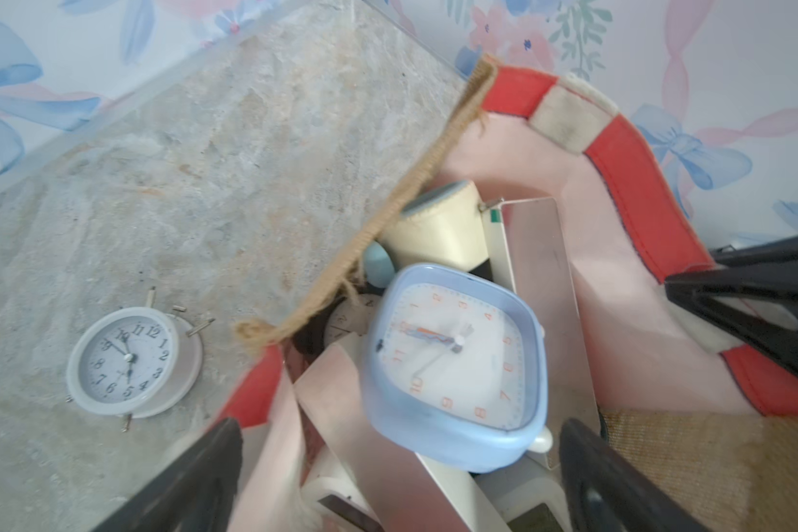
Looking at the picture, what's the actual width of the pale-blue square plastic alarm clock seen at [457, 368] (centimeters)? 9.3 cm
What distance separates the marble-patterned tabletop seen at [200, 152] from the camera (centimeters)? 39.1 cm
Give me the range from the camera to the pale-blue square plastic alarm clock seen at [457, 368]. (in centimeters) 16.8 cm
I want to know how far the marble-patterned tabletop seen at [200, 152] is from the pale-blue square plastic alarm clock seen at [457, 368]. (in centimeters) 39.0 cm
